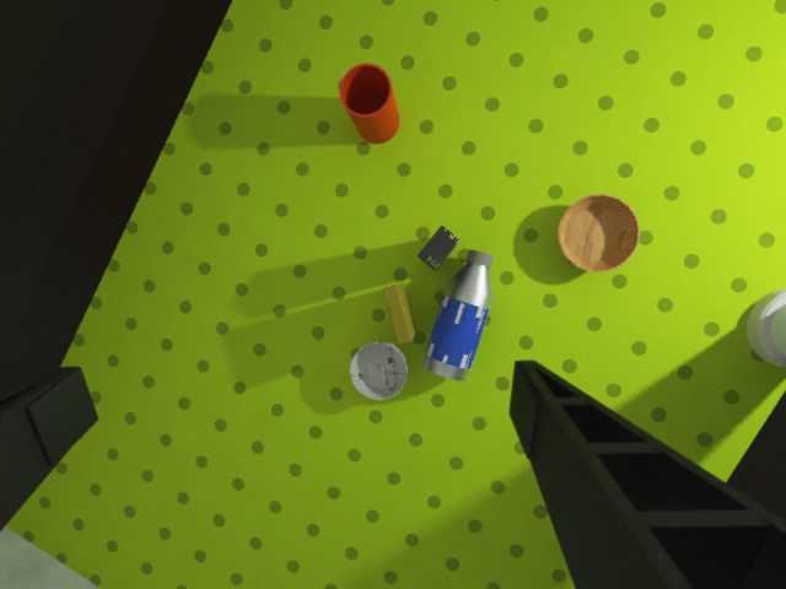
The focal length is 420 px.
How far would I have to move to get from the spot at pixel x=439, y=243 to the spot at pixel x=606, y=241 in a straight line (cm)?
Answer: 21.3
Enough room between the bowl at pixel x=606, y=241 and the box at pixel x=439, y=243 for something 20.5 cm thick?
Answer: no
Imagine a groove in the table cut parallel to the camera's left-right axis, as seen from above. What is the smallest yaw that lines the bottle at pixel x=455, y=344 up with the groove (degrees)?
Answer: 73
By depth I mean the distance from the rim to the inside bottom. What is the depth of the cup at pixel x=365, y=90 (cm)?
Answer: 7.8
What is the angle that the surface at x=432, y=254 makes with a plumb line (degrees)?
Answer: 90
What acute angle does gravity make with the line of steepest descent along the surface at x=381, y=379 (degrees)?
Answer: 90
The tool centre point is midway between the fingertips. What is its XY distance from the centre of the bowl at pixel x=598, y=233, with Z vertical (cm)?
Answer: 22.2
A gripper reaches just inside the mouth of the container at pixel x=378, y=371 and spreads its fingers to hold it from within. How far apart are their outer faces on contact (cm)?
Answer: 6.5
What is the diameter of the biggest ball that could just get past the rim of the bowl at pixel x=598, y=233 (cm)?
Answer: 8.2
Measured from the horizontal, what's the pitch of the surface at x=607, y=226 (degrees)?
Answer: 0
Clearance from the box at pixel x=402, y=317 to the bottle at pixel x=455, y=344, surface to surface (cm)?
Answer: 1.7
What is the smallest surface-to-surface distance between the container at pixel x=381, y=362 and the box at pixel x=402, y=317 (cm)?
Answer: 1.6
